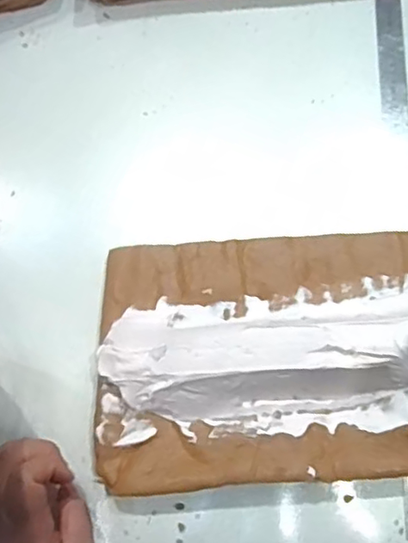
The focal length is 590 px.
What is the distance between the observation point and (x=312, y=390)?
0.462 m

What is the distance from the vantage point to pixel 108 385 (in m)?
0.473

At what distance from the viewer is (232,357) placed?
44.2 centimetres

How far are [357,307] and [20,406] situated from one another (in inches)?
11.26

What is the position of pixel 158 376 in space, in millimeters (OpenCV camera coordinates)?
(-33, 78, 449)

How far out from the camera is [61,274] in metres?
0.559

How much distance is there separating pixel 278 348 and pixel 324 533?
146mm

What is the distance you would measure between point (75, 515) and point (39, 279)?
0.699 feet

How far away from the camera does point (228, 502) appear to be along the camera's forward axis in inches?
18.38

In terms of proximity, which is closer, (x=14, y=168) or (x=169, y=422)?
(x=169, y=422)

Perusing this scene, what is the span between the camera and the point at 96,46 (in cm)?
60.8

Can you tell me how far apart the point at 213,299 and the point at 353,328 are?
0.393 feet

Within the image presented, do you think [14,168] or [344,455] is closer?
[344,455]

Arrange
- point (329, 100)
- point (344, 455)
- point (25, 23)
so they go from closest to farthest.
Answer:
1. point (344, 455)
2. point (329, 100)
3. point (25, 23)

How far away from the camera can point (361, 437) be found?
447 millimetres

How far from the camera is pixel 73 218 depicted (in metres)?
0.569

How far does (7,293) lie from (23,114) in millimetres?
179

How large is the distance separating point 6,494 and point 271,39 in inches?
18.67

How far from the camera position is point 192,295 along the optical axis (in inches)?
19.55

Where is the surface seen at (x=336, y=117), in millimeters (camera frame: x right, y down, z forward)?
(131, -152, 563)

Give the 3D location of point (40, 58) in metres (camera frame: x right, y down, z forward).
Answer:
(-0.168, -0.221, 0.613)

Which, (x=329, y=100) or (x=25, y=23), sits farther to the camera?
(x=25, y=23)

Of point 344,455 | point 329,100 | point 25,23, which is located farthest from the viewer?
point 25,23
